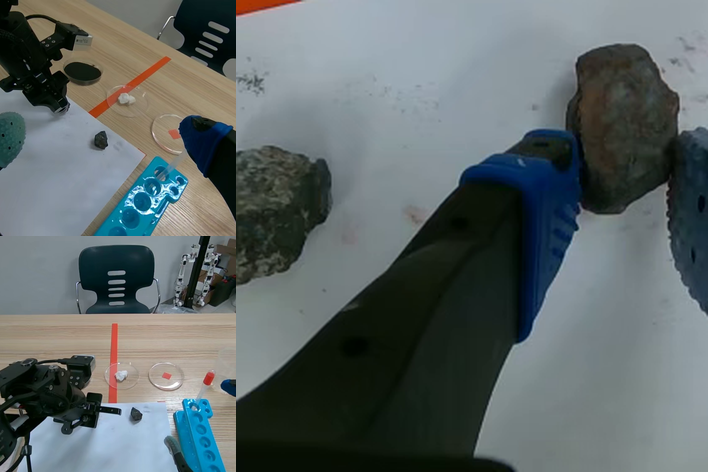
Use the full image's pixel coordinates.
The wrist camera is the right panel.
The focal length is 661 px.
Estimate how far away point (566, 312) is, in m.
0.14
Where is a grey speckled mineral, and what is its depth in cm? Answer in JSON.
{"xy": [250, 214], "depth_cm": 10.2}
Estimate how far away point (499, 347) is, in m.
0.11
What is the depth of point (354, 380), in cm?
7.0
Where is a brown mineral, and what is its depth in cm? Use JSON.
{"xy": [625, 126], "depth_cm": 12.8}
